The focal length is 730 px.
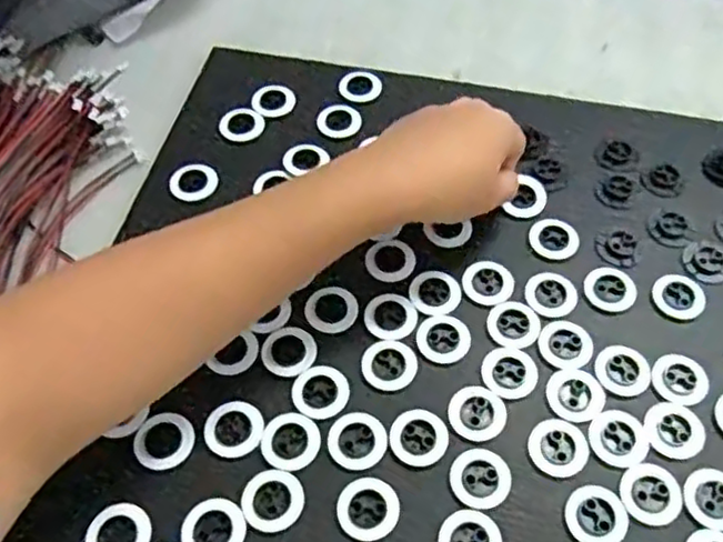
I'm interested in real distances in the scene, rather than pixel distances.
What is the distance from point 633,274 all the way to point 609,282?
16 mm

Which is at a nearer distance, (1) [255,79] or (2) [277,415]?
(2) [277,415]

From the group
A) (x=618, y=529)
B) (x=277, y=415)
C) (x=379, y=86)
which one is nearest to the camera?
(x=618, y=529)

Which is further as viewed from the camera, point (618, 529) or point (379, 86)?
point (379, 86)

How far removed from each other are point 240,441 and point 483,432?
12.0 cm

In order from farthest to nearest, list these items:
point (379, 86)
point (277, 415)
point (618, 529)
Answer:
point (379, 86)
point (277, 415)
point (618, 529)

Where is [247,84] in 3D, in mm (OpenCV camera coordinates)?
(-77, -125, 495)

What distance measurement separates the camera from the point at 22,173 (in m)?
0.438

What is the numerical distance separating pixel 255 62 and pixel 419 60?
11.5cm

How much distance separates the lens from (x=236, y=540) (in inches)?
13.21

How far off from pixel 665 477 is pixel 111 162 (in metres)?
0.365

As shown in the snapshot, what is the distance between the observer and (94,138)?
1.520ft

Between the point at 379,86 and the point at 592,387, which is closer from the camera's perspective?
the point at 592,387

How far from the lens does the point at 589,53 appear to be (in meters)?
0.519

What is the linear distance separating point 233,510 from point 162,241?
5.11 inches

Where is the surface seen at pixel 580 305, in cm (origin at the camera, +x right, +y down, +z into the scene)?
(12.0, 1.9, 39.7)

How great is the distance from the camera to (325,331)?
39.3 centimetres

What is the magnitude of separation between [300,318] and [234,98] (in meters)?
0.175

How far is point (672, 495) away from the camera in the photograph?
33.8 centimetres

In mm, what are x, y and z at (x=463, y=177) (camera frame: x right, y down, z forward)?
(52, -48, 370)

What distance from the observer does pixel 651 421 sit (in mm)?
359

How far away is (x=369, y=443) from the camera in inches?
14.06

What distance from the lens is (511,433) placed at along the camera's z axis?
1.174 ft
